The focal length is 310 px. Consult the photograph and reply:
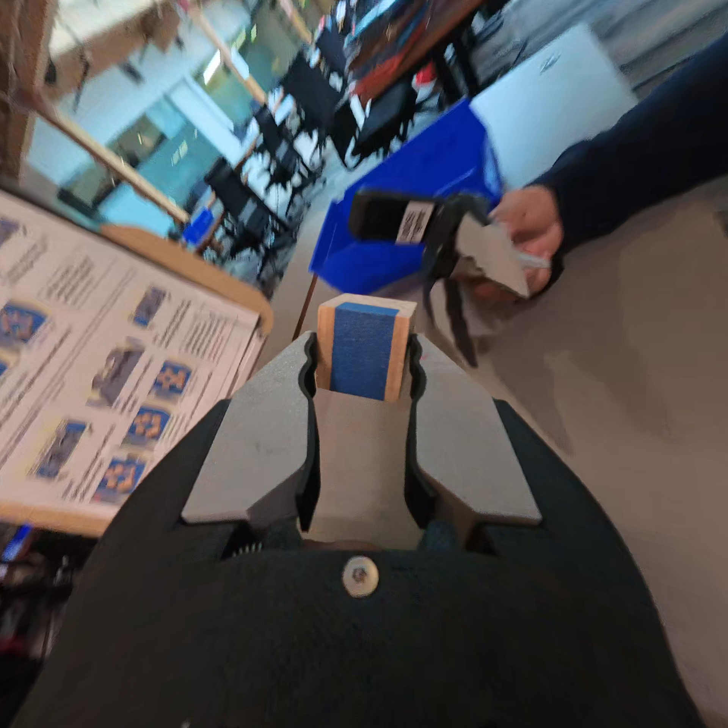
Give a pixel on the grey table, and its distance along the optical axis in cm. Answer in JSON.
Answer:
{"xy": [610, 413], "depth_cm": 24.2}

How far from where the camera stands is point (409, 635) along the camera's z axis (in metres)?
0.044

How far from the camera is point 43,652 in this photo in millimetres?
2288

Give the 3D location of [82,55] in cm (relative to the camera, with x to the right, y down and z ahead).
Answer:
(-418.0, -457.3, 452.8)

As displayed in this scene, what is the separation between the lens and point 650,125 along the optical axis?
25.7cm

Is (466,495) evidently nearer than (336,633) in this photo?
No

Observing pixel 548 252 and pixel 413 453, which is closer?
pixel 413 453

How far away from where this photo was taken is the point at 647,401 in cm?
23.2

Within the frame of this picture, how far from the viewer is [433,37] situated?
51.14 inches

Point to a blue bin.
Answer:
(410, 189)

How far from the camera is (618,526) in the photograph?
20.8cm

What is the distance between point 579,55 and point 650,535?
0.711m

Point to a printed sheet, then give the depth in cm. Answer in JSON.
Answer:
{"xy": [98, 374], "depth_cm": 33.6}

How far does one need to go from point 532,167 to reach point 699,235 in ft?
0.823

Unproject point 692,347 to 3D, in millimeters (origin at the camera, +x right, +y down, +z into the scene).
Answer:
(248, -13, 230)

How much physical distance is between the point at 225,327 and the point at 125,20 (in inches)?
303.57

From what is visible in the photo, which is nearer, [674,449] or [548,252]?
[674,449]

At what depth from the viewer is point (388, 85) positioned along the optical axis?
1467mm

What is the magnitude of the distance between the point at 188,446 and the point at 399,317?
8.3cm

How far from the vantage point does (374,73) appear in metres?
1.442

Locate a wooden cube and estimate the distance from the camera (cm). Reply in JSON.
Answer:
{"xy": [364, 346], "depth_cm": 12.7}
